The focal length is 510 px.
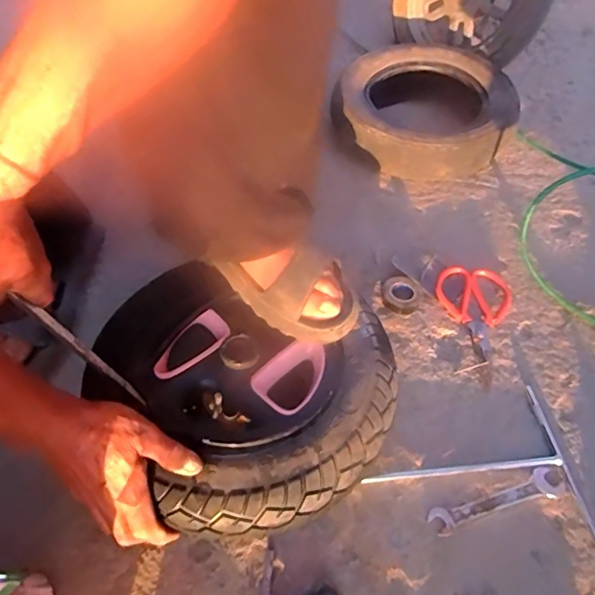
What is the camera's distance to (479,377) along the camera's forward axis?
0.654 metres

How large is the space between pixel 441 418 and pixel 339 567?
21.3 centimetres

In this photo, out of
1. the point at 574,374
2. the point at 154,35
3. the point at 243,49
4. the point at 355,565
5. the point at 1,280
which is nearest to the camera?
the point at 154,35

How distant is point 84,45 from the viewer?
29.8cm

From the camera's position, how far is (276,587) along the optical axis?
498mm

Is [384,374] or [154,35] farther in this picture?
[384,374]

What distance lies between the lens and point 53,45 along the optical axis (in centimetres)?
29.7

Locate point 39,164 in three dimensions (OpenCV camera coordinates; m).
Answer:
(-0.162, -0.084, 0.320)

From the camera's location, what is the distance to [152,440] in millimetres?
446

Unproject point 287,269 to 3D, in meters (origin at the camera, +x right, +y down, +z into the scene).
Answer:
(-0.012, -0.032, 0.572)

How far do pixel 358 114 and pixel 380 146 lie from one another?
0.247 ft

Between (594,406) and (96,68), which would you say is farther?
(594,406)

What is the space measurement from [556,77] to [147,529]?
1.289 m

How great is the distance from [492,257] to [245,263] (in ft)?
1.403

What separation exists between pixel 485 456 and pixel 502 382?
11.2 centimetres

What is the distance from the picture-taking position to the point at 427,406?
63.5 centimetres

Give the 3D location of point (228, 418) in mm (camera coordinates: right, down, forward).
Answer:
(-80, 141, 594)

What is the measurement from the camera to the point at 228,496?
0.464m

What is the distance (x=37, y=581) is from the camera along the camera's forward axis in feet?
1.534

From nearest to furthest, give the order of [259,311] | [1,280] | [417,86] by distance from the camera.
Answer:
1. [1,280]
2. [259,311]
3. [417,86]

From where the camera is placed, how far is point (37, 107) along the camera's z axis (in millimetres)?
310

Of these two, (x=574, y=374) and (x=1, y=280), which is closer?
(x=1, y=280)

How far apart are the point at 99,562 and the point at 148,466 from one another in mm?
143
